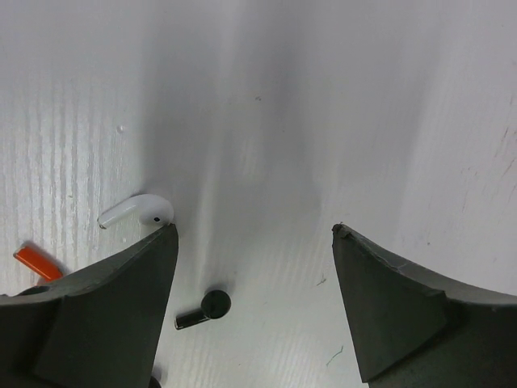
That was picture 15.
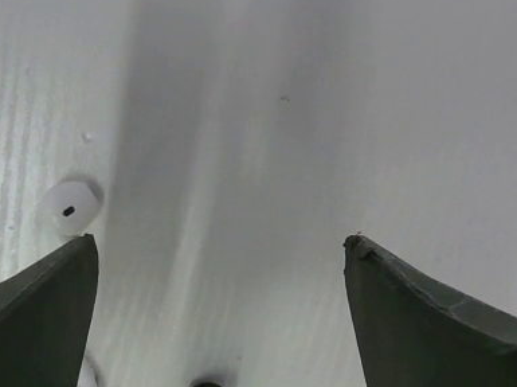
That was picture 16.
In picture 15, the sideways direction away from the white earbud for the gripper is right.
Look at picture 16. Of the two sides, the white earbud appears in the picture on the left.
